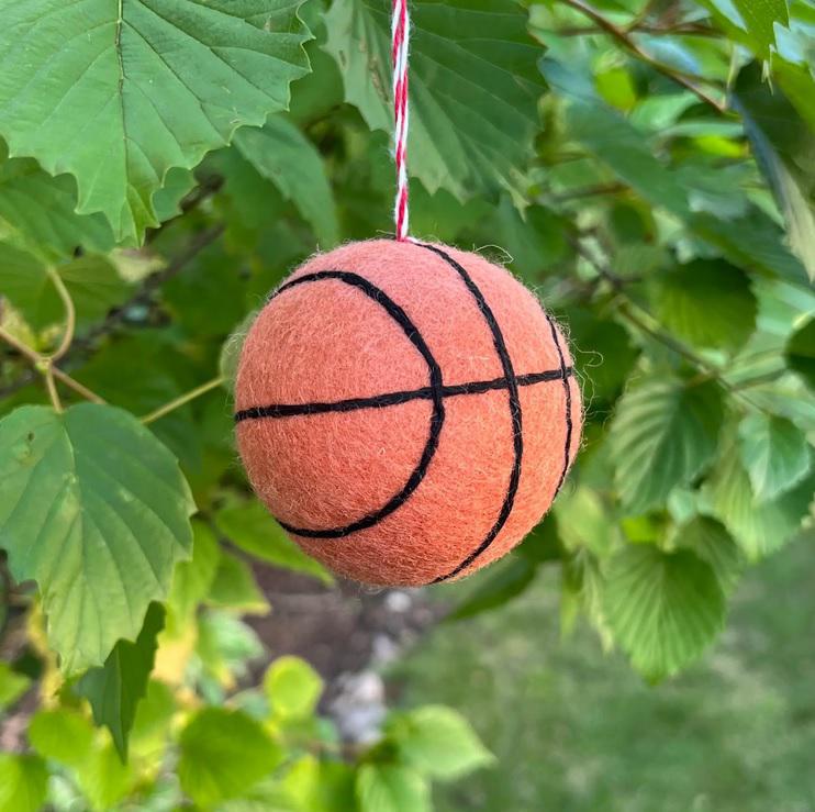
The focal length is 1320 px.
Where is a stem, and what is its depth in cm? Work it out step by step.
Position in the image: (183, 399)
Endpoints: (142, 422), (224, 377)
Span in pixels = √((224 − 142)² + (422 − 377)²) = 94 px
Actual span ≈ 2.1 cm
Depth = focal length × actual span / span in pixels = 1320 × 2.1 / 94 = 29.5 cm
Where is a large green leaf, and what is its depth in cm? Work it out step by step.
Position in the image: (123, 680)
Endpoints: (105, 726), (154, 603)
Span in pixels = √((154 − 105)² + (726 − 603)²) = 132 px
Actual span ≈ 2.7 cm
Depth = focal length × actual span / span in pixels = 1320 × 2.7 / 132 = 27.0 cm
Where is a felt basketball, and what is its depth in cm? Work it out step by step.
Position in the image: (406, 411)
Endpoints: (291, 276), (515, 543)
Span in pixels = √((515 − 291)² + (543 − 276)²) = 349 px
Actual span ≈ 6.1 cm
Depth = focal length × actual span / span in pixels = 1320 × 6.1 / 349 = 23.1 cm
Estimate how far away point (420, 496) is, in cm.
22.7
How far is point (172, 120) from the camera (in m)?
0.223
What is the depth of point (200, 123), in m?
0.224
